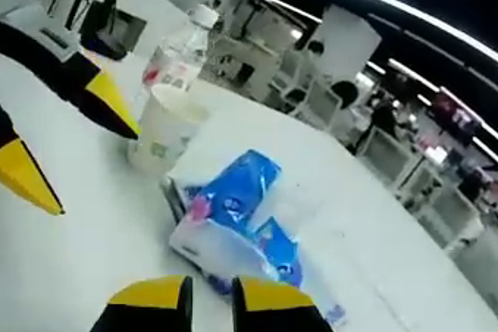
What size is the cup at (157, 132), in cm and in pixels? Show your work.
Physical size ≈ 9.8 cm
Opposite edges: (135, 166), (186, 92)
Size in the image = √((186 − 135)² + (166 − 92)²) = 90 px
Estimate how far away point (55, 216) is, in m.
0.222
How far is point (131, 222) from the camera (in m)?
0.265
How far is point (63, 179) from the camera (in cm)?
26.3
